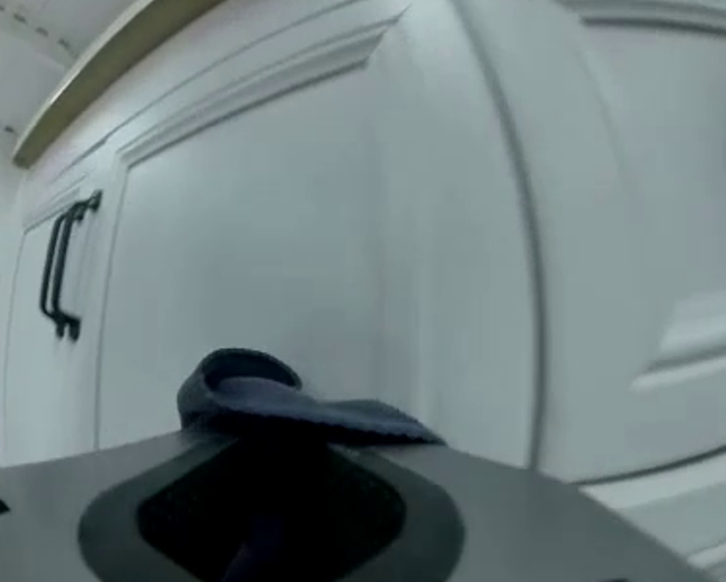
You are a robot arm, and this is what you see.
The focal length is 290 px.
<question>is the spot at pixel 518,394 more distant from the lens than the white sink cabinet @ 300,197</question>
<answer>no</answer>
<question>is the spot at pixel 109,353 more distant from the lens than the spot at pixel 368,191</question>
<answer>yes</answer>
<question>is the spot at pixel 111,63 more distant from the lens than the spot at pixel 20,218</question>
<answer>no</answer>
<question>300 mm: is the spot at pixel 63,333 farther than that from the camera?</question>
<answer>no</answer>
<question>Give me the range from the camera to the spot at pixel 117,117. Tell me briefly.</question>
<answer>Maybe 183 mm.</answer>
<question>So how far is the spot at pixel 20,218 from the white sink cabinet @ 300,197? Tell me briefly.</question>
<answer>Approximately 492 mm.</answer>
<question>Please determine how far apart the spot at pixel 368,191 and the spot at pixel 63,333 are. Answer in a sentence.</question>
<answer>The distance is about 257 mm.</answer>
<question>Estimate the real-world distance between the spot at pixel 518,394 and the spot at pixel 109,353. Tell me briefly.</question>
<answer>~215 mm</answer>
